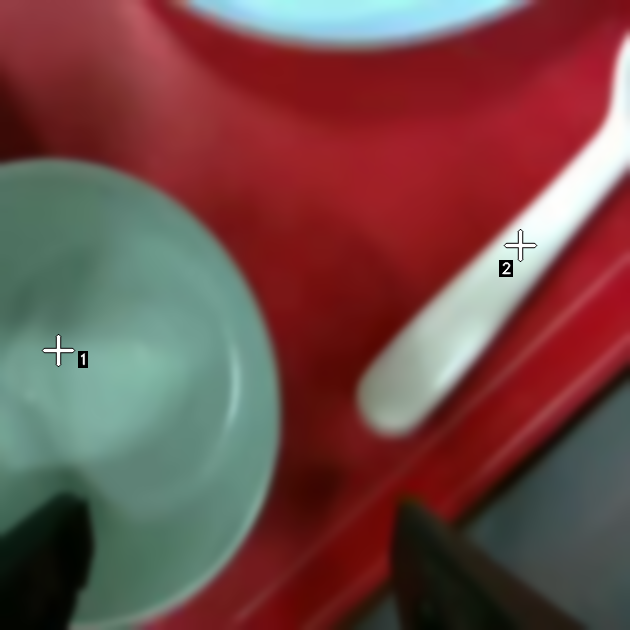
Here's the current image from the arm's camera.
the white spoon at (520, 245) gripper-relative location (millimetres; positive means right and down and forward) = 79, -23, 79
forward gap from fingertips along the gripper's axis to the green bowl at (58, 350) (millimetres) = 93
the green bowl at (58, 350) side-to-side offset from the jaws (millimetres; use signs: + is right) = -58
